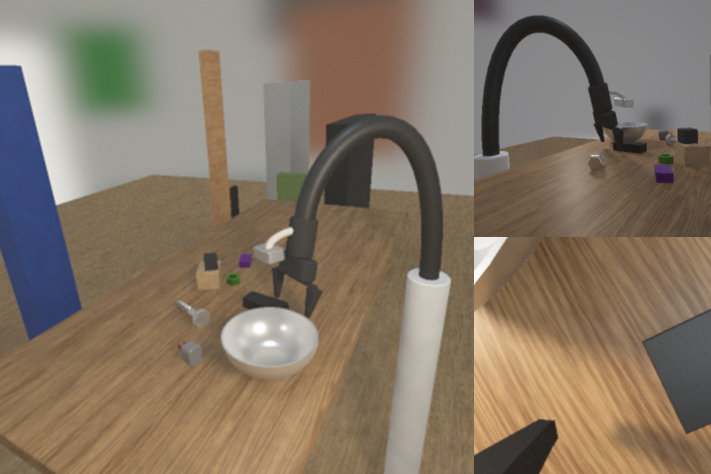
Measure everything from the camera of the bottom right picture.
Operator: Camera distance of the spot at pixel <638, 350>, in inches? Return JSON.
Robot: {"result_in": 5.2}
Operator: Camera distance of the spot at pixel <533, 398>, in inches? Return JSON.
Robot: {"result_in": 6.1}
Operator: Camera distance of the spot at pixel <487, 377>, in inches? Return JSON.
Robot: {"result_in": 6.5}
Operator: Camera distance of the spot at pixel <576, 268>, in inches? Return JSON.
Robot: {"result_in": 5.6}
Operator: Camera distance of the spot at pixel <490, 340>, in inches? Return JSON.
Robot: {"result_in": 6.4}
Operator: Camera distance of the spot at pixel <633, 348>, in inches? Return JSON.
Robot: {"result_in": 5.3}
